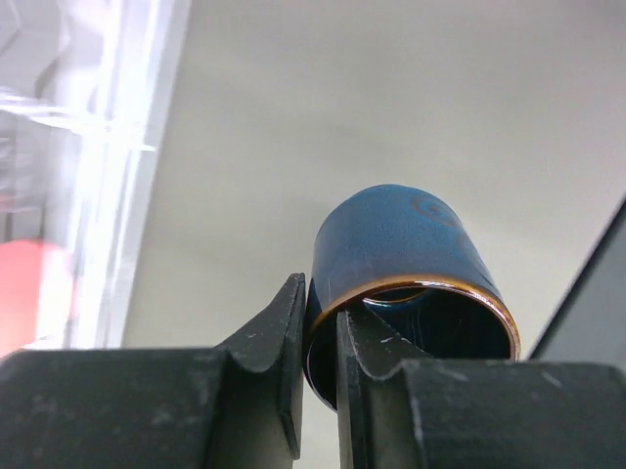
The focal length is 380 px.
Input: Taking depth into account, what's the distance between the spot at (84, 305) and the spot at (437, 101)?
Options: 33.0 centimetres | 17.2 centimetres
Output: 33.0 centimetres
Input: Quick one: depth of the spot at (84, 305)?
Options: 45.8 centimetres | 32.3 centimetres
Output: 32.3 centimetres
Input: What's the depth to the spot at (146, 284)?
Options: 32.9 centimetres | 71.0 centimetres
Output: 32.9 centimetres
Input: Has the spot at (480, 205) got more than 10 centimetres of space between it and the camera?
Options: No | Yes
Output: Yes
